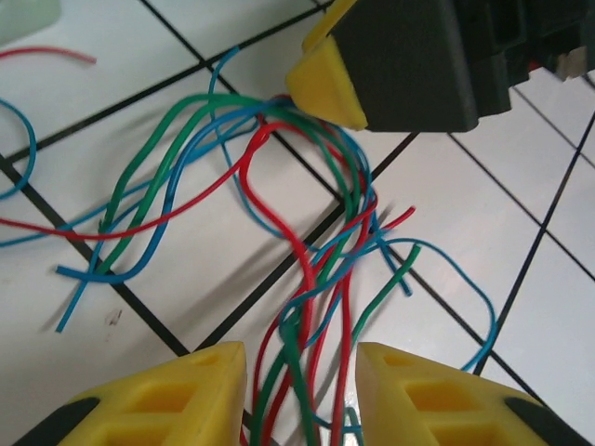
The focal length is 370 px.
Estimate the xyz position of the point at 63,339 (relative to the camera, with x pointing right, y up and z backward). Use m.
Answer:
(-0.076, -0.038, -0.120)

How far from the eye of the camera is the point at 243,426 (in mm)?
129

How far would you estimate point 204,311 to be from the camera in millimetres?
139

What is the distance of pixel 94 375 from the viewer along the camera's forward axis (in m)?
0.119

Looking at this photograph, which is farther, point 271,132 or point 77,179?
point 271,132

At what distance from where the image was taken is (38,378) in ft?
0.373

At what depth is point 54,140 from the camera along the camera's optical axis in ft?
0.470

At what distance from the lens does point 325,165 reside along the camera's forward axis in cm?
18.7

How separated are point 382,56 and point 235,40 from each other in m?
0.113

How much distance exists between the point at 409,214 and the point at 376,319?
6.0 cm

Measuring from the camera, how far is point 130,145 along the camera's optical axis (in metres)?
0.154

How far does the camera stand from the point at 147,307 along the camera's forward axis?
13.3cm

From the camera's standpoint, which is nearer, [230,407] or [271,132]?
[230,407]

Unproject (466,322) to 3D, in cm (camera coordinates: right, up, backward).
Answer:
(8.4, -4.8, -18.1)

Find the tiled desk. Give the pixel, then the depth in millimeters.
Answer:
(447,233), 199 millimeters

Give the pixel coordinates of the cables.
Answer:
(347, 243)

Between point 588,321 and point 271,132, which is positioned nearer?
point 271,132

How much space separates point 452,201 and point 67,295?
0.192 metres

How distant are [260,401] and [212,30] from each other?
0.182m
